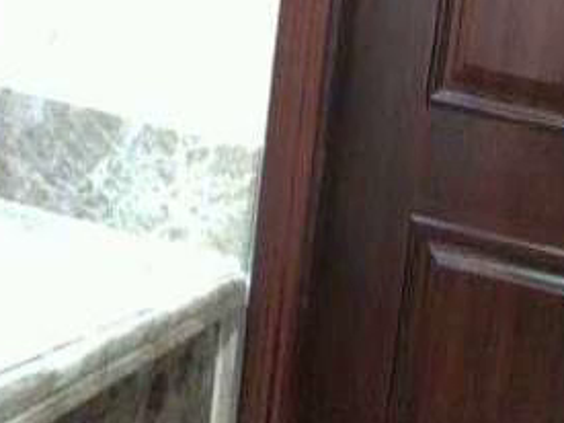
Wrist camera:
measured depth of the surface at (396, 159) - 37 in
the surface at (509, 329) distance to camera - 36 in
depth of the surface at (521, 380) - 36 in
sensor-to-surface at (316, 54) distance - 34 in
